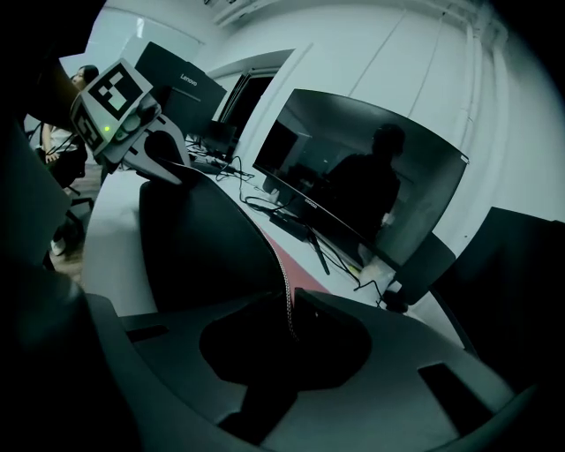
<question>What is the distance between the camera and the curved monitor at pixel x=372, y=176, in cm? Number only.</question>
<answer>29.8</answer>
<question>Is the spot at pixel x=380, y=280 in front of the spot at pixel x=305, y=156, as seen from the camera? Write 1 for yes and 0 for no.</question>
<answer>1</answer>
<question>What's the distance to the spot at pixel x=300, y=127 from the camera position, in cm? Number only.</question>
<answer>39.1</answer>
